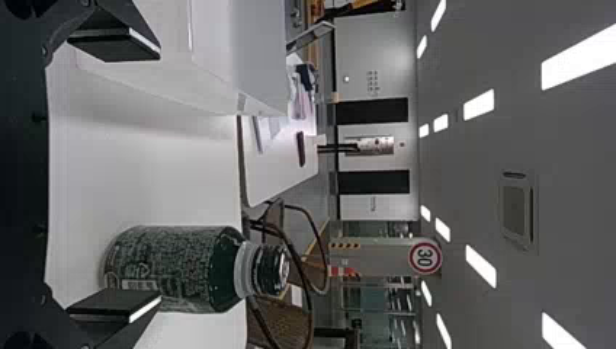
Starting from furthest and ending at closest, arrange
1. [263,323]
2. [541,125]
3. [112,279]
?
[541,125]
[263,323]
[112,279]

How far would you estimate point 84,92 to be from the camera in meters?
0.227

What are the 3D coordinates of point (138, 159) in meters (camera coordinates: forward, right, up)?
(0.280, -0.155, 0.012)

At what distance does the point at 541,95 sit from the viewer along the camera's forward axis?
303.8 cm

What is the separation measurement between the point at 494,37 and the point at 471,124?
1.318 meters

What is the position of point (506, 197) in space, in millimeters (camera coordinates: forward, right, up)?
(3765, 2331, -286)

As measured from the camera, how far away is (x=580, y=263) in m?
2.551

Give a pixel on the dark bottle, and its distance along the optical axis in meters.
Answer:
[175, 266], 0.225 meters

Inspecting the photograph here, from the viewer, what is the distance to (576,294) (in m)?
2.615

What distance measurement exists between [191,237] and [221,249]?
2.6cm

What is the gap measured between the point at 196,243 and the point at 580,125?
10.596 feet

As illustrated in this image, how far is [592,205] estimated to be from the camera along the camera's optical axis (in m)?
2.403

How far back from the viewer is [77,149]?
0.220 meters

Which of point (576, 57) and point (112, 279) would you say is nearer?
point (112, 279)

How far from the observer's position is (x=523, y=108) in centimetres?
335.9

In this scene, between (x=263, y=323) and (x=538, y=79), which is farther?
(x=538, y=79)

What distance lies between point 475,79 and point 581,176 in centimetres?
259.0

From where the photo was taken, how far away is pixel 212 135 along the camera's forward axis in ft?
1.387
